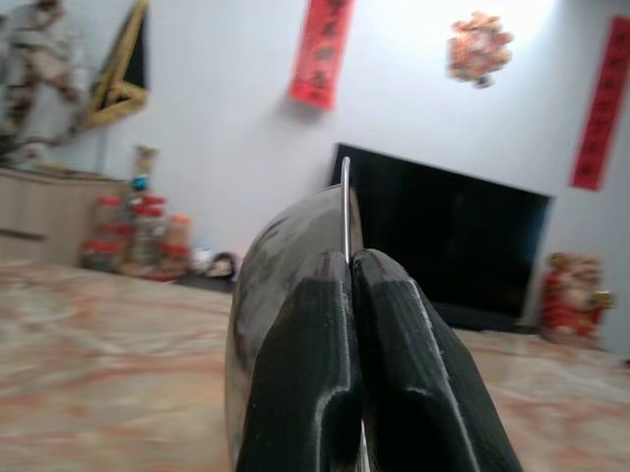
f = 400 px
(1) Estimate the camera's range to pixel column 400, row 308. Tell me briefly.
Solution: Estimated at 6.9 centimetres.
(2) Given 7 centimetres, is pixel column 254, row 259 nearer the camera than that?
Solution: No.
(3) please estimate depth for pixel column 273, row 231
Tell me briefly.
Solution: Roughly 16.1 centimetres.
